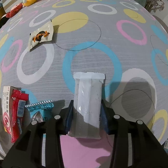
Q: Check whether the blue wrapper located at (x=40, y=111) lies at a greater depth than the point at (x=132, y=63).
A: No
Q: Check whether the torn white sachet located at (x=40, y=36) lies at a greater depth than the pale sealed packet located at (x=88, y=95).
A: Yes
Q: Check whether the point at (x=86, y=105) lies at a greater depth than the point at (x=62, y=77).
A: No
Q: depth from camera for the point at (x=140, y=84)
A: About 4.8 inches.
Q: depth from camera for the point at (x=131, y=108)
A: Roughly 4.4 inches from the viewpoint.
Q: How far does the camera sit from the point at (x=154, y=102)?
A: Its depth is about 4.4 inches.
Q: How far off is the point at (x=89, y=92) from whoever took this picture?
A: 4.3 inches from the camera.
